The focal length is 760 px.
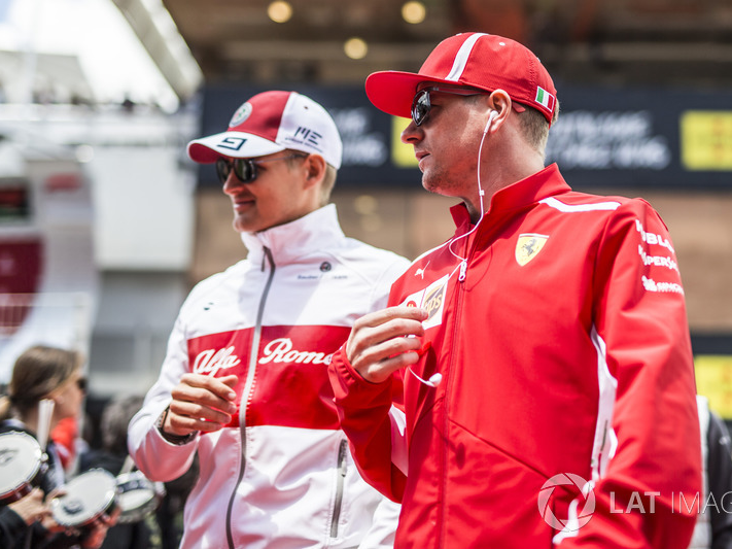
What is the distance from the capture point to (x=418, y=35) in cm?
1137

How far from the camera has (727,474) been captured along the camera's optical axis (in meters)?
3.02

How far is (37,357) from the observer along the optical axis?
3.68m

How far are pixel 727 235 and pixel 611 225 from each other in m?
8.27

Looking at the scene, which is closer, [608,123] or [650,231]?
[650,231]

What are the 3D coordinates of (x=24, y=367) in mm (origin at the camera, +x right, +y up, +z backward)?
(-1641, -445, -3652)

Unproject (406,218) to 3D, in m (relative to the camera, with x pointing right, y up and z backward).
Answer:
(0.49, 0.67, -9.17)

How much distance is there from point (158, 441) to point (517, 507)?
1.29m

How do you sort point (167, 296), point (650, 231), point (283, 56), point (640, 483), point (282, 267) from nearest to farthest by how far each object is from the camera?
point (640, 483) → point (650, 231) → point (282, 267) → point (283, 56) → point (167, 296)

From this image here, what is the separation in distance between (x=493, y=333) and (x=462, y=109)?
2.01ft

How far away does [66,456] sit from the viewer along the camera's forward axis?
4260mm

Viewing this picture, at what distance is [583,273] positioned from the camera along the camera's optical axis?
1.47 metres

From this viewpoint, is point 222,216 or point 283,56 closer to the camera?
point 222,216

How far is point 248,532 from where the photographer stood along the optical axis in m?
2.15

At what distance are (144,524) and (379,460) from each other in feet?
9.28

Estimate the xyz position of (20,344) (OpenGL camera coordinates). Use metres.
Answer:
(-3.76, -0.76, -8.26)

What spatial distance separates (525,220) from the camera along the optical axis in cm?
168

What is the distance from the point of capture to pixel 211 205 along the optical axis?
30.9 ft

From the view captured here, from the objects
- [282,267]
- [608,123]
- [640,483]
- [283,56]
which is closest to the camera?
[640,483]

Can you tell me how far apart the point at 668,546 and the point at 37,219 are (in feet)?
33.0

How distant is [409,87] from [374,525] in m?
1.22

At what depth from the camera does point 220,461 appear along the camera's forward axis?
229cm

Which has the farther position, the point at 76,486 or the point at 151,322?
the point at 151,322
